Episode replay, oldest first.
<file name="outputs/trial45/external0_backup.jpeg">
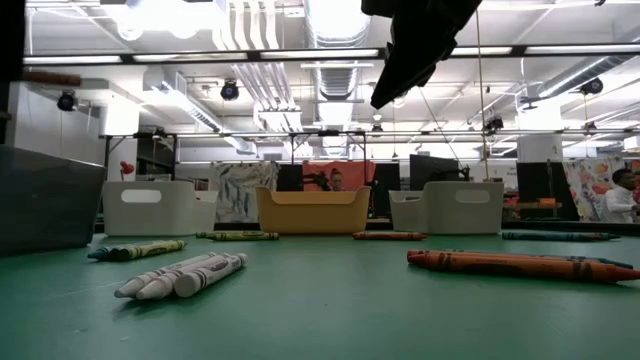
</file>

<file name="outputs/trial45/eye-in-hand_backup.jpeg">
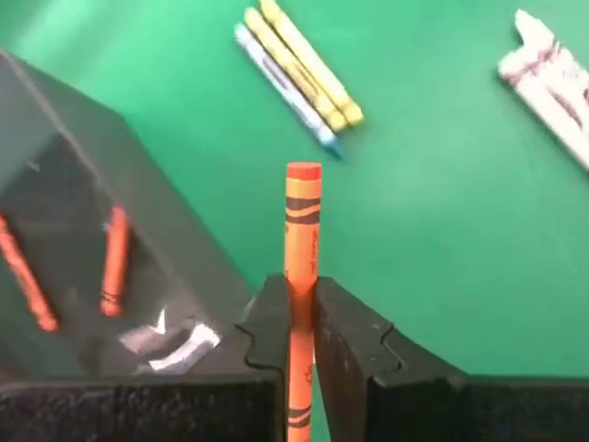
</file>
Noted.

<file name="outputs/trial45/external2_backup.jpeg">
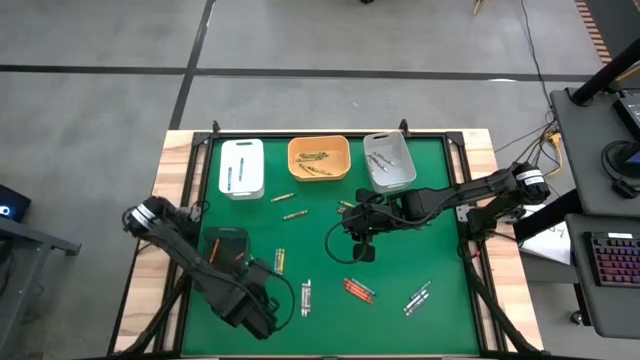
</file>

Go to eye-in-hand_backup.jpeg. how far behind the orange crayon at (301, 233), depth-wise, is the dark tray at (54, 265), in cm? 14.9 cm.
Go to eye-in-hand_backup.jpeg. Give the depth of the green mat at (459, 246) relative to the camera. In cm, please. 21.7 cm.
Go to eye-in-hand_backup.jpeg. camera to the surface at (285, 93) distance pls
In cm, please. 21.7 cm.
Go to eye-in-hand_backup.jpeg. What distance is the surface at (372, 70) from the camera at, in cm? 21.5 cm.
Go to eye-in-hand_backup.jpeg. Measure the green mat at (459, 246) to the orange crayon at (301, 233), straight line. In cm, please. 15.0 cm.
